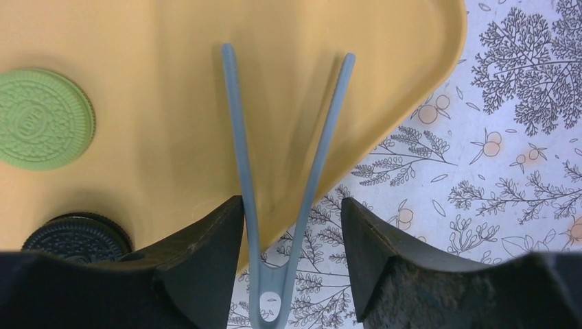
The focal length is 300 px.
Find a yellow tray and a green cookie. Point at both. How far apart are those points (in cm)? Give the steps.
Yellow tray: pixel (152, 176), depth: about 14.8 cm
Green cookie: pixel (47, 116), depth: about 13.0 cm
Gap across the image: about 4.7 cm
Depth gap = 14.8 - 13.0 = 1.8 cm
Straight-line distance = sqrt(gap across the image^2 + depth gap^2) = sqrt(4.7^2 + 1.8^2) = 5.0 cm
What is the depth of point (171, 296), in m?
0.063
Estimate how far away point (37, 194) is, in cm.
14.1
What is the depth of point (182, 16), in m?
0.138
